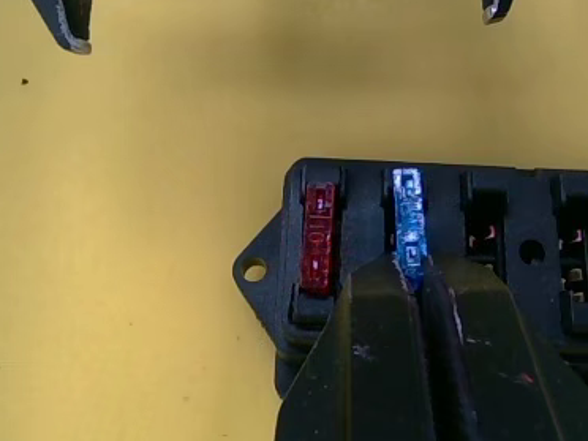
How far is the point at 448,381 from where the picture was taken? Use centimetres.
around 6.8 cm
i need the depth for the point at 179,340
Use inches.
around 5.2 in
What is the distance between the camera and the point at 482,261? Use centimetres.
around 10.9 cm
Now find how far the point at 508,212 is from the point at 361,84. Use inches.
around 2.3 in
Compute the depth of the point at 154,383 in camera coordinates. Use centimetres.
around 13.0 cm
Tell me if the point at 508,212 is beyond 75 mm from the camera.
yes
